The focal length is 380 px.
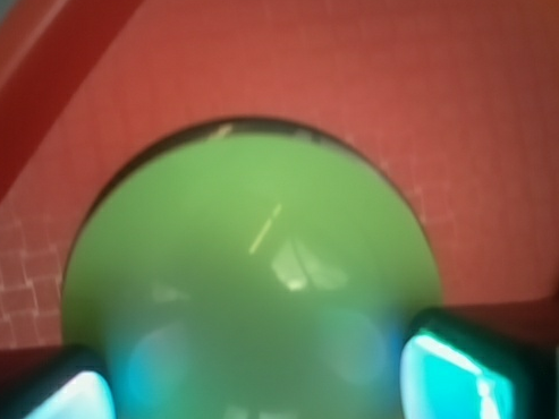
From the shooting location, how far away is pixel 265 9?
0.324 ft

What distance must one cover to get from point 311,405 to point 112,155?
2.92 inches

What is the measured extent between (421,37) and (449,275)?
6.4 cm

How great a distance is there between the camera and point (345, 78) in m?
0.100

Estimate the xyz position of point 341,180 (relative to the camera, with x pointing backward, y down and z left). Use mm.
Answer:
(-66, -5, -11)

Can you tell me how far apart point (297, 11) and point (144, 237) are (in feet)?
0.240

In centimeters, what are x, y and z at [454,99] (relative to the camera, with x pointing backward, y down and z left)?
(-10.3, -3.0, -4.7)

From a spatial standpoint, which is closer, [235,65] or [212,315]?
[212,315]

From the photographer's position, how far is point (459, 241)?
0.101 metres

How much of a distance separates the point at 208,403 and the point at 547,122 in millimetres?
114

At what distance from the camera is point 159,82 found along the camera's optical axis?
0.312 ft

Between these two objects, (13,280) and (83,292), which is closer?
(83,292)

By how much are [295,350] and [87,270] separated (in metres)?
0.039

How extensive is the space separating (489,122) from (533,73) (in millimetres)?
21

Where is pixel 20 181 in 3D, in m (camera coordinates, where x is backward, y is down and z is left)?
(-0.090, -0.007, 0.066)

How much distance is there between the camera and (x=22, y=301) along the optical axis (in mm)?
89

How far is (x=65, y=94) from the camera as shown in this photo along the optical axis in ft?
0.295

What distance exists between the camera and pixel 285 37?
0.099 metres

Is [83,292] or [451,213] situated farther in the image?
[451,213]

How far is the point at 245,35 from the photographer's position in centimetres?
9.8

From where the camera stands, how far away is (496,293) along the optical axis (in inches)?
4.01
